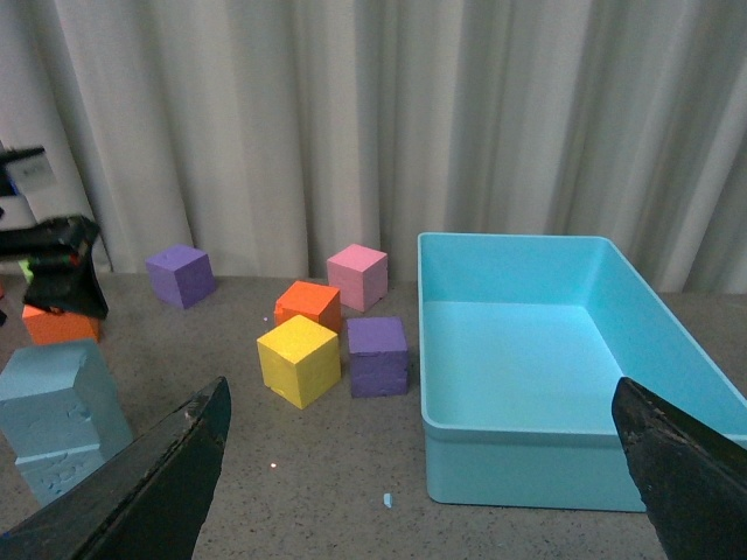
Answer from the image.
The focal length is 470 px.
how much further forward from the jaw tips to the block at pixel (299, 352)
around 11.0 in
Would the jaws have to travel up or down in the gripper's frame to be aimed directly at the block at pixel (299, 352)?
down
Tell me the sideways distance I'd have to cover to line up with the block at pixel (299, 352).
left 3.2 in
